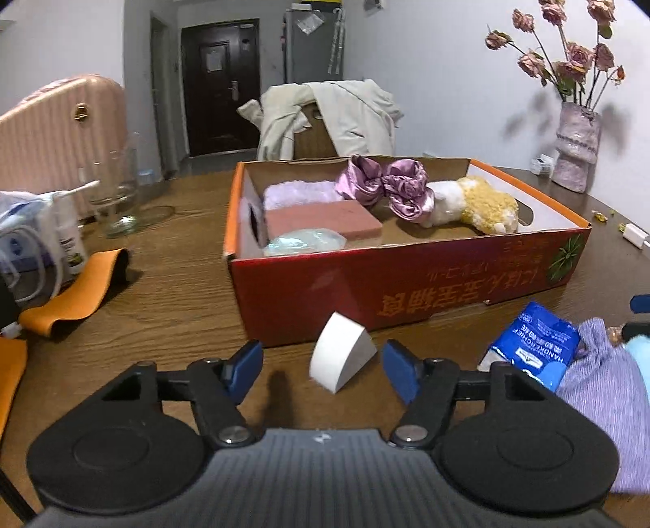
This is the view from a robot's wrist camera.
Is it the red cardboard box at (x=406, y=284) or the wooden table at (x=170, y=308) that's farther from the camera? The wooden table
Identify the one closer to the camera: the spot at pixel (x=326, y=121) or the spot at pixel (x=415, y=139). The spot at pixel (x=326, y=121)
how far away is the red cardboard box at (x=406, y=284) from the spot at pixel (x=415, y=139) 1659 mm
